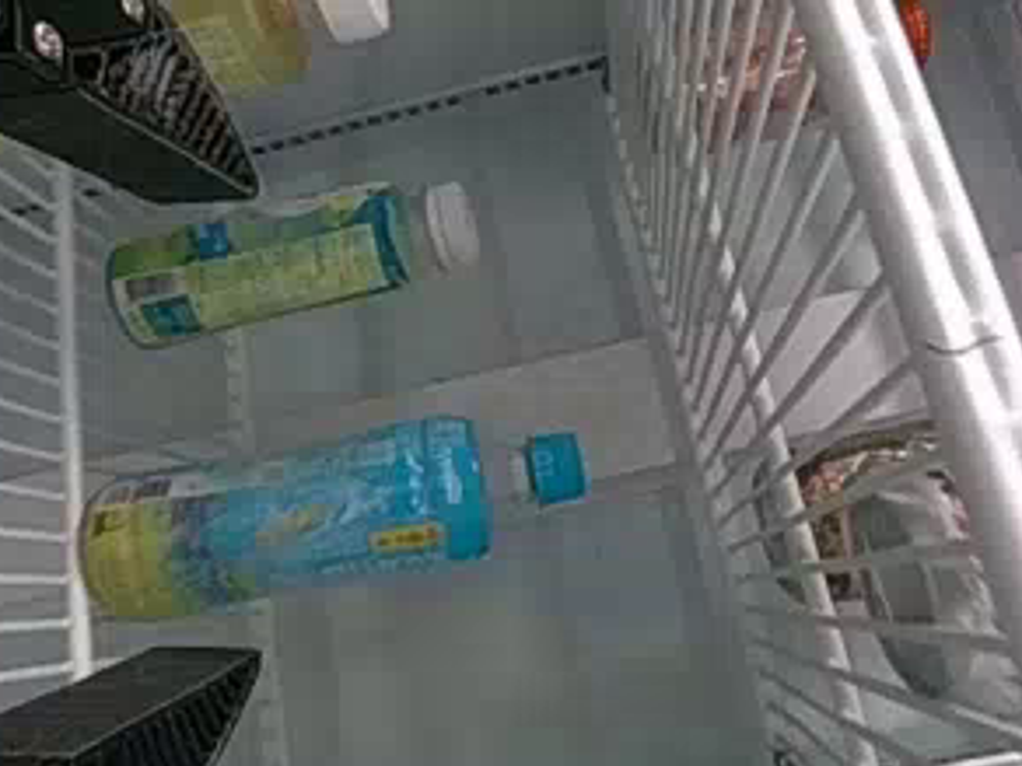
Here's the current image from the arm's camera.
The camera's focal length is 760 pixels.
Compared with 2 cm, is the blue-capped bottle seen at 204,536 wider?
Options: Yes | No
Yes
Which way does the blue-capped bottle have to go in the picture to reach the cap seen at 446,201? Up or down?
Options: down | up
up
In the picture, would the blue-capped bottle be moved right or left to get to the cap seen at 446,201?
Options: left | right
right
